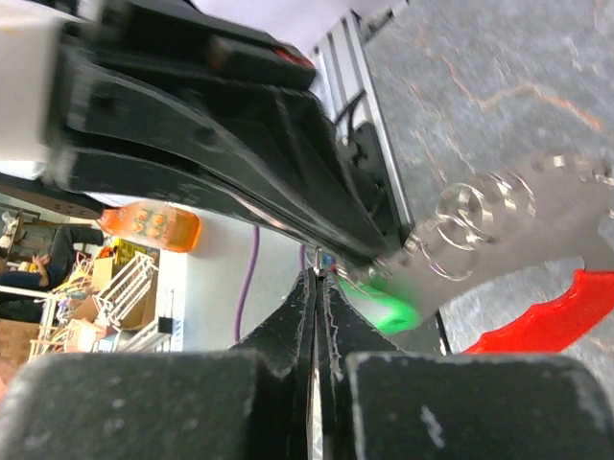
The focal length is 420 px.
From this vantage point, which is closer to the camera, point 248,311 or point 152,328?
point 248,311

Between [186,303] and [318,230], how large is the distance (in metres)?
0.608

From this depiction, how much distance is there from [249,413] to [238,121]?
0.506 ft

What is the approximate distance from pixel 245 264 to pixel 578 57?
45.8 centimetres

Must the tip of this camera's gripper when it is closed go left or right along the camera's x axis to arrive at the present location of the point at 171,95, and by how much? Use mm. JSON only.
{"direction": "left", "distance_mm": 51}

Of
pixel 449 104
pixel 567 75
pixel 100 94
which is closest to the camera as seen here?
pixel 100 94

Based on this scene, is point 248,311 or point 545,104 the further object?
point 248,311

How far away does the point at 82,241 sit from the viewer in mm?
3672

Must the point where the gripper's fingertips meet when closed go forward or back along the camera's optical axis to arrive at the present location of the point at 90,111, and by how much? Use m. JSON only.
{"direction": "back", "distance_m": 0.020}

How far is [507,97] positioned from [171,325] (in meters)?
0.624

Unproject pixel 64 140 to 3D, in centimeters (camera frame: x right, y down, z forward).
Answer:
(-8.0, -3.0, 14.0)

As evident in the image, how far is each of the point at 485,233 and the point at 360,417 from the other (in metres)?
0.136

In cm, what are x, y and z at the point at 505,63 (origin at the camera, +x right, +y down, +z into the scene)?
(17.9, -15.1, 36.7)

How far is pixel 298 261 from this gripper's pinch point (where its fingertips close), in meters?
0.364

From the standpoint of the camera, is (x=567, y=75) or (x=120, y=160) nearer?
(x=120, y=160)

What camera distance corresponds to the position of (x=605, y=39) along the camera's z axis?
30.4 cm

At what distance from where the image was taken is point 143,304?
2434 millimetres

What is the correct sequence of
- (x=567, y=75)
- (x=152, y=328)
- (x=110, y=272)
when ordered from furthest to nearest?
(x=110, y=272) → (x=152, y=328) → (x=567, y=75)

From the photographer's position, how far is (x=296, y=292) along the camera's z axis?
12.0 cm

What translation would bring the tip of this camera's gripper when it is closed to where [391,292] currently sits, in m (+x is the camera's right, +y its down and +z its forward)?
(0.031, 0.008, 0.019)

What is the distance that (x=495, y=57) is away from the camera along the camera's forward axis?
377mm

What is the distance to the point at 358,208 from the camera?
17.6 centimetres

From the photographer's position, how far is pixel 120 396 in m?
0.032

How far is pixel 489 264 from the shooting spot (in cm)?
15.5

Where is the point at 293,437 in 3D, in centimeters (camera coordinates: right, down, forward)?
(-0.2, 3.0, 5.9)

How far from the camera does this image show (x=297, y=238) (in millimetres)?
166

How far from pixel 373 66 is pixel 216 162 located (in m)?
0.420
